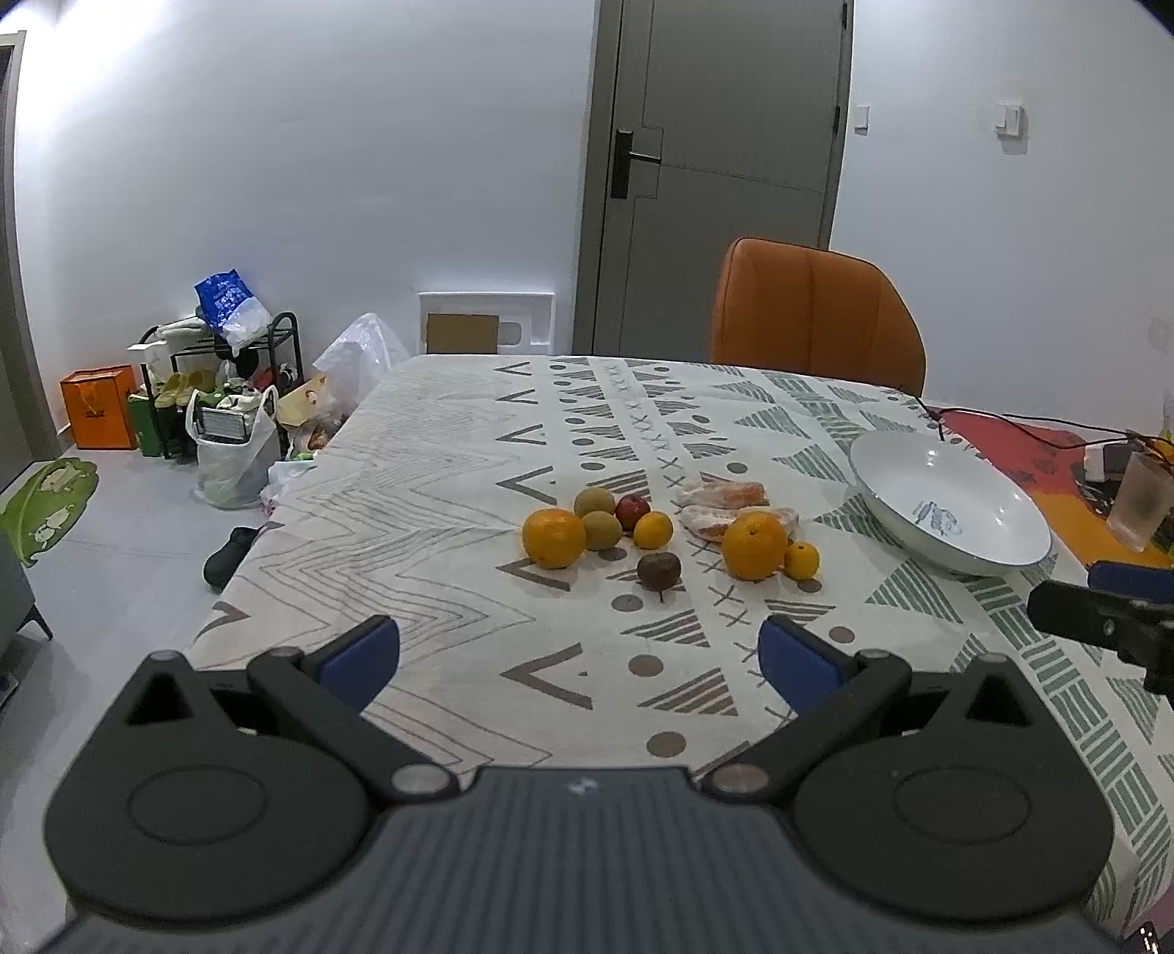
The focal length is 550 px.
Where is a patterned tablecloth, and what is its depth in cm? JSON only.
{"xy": [441, 500], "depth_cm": 37.4}
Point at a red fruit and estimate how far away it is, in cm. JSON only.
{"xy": [632, 508], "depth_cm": 36.4}
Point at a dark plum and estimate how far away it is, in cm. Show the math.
Location: (659, 571)
Opposite edges: (637, 574), (681, 572)
Span in pixels = √((681 − 637)² + (574 − 572)²) = 44 px
True span ≈ 2.6 cm
Depth = focal length × true span / span in pixels = 550 × 2.6 / 44 = 32.5 cm
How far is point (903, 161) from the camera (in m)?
1.177
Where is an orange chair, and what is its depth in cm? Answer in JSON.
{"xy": [815, 316], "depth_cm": 91.2}
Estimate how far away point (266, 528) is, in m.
0.330
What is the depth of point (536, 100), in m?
1.386
